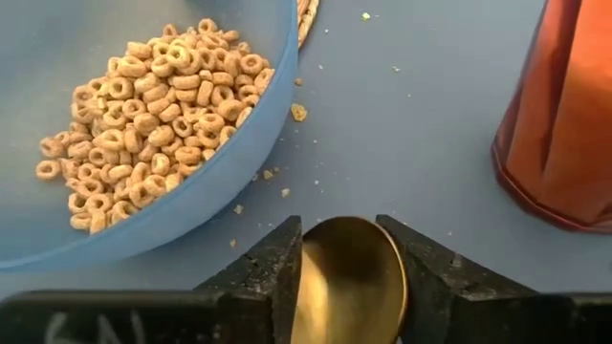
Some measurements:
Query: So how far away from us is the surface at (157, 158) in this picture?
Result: 138 mm
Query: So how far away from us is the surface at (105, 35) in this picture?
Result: 174 mm
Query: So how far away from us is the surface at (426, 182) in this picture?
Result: 139 mm
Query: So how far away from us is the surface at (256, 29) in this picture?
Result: 157 mm
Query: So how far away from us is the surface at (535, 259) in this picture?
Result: 116 mm
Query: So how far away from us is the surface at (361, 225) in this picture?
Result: 88 mm
